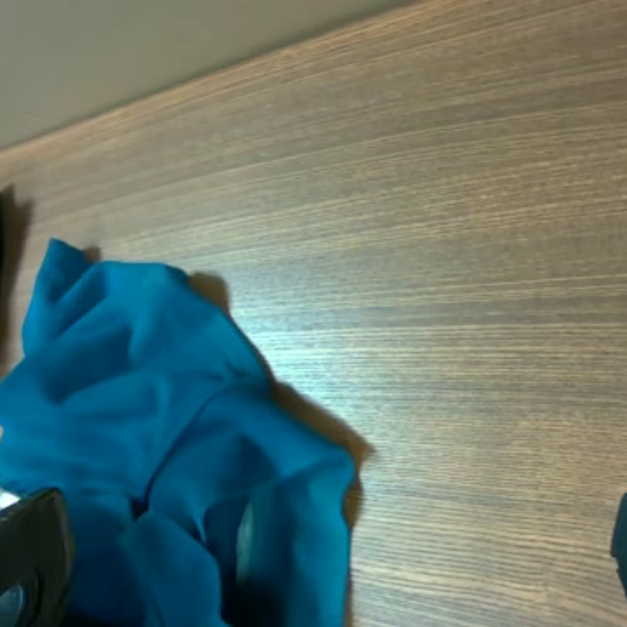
The distance from the fingertips to the blue garment @ <152, 434> is 34 centimeters.
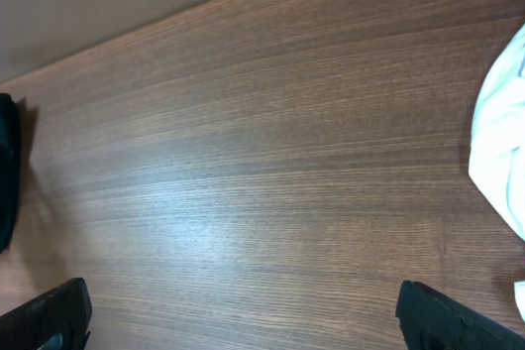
The distance from the fingertips to the white garment @ <521, 149> is 26 centimeters.
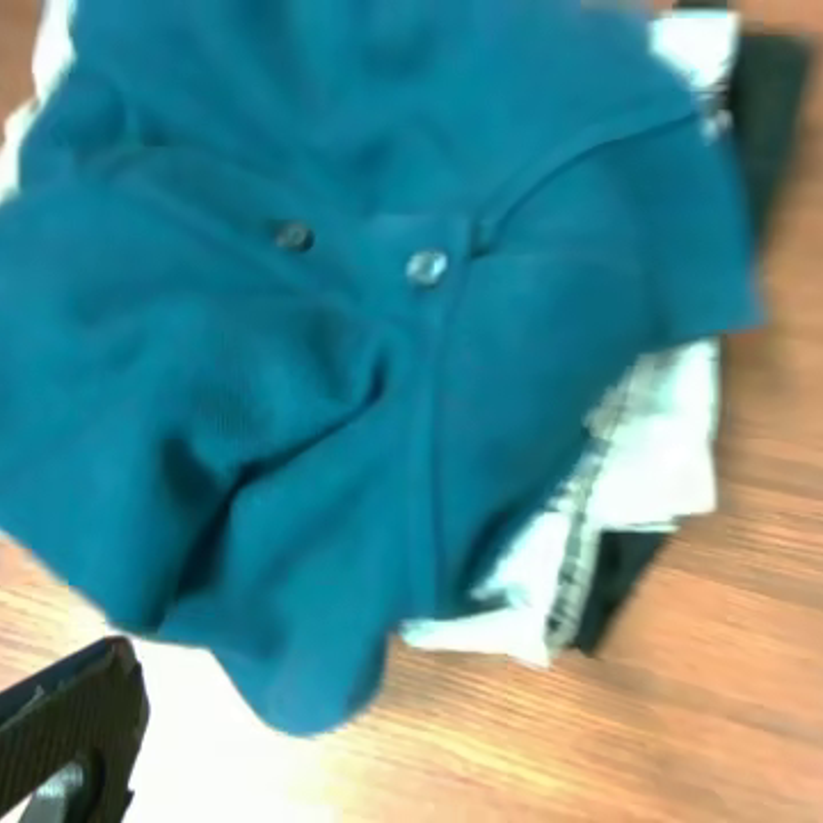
The distance from the fingertips to the pale frayed cloth @ <657, 446> is 16 centimeters.
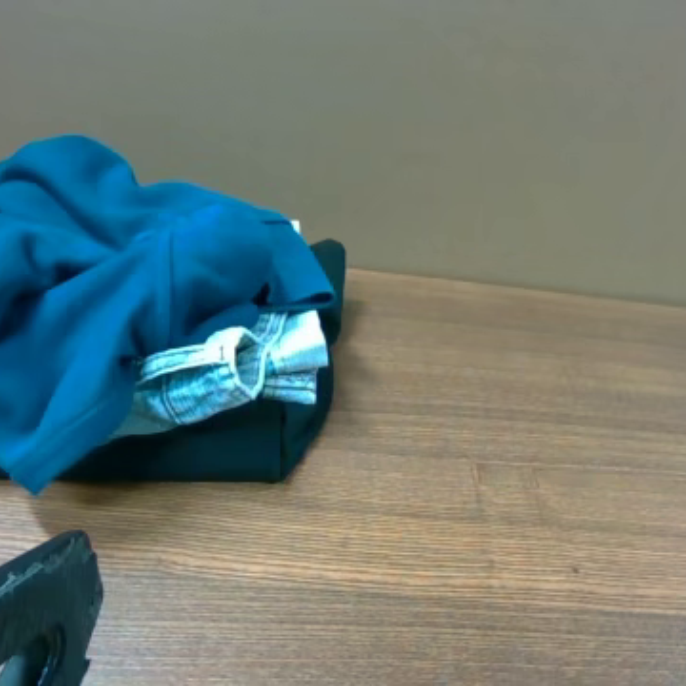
The distance from the fingertips to the pale jean shorts @ <221, 363> is 23 centimeters.
